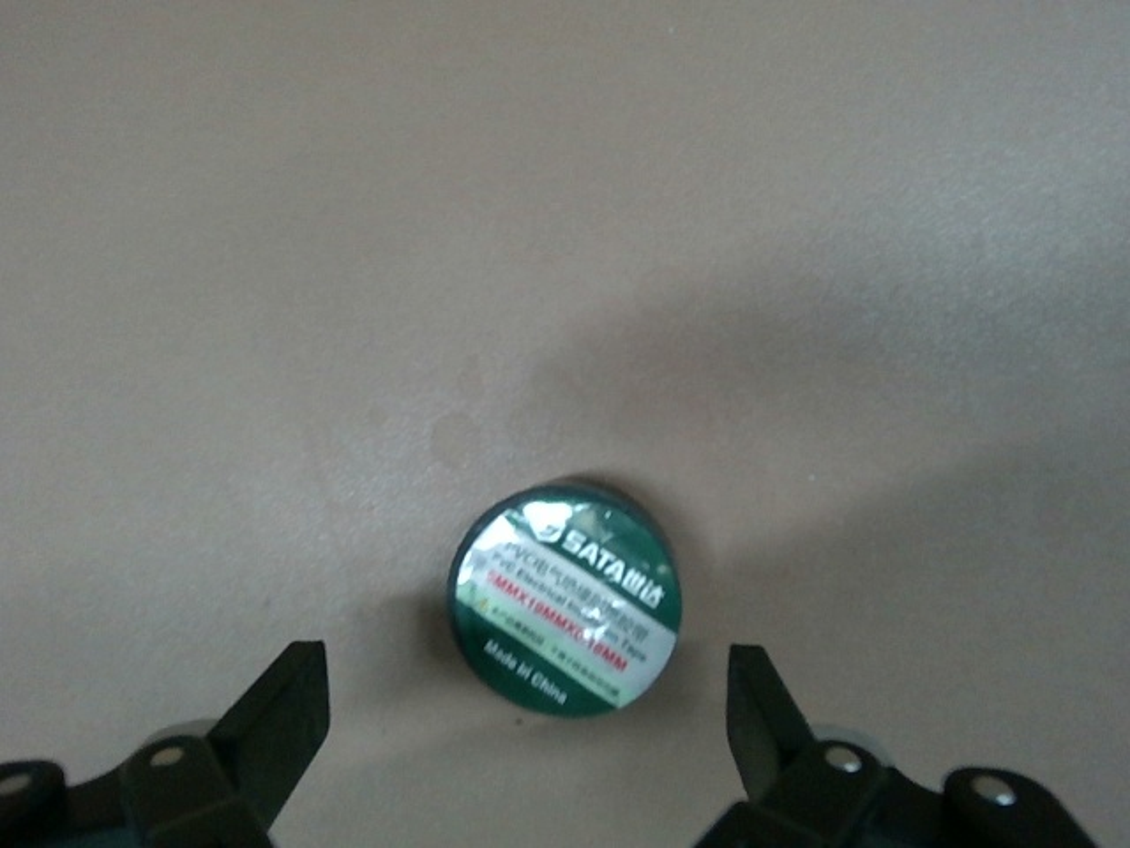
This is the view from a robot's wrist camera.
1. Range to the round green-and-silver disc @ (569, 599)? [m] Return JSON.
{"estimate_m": 0.144}
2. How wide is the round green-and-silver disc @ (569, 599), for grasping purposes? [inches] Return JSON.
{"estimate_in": 2.0}
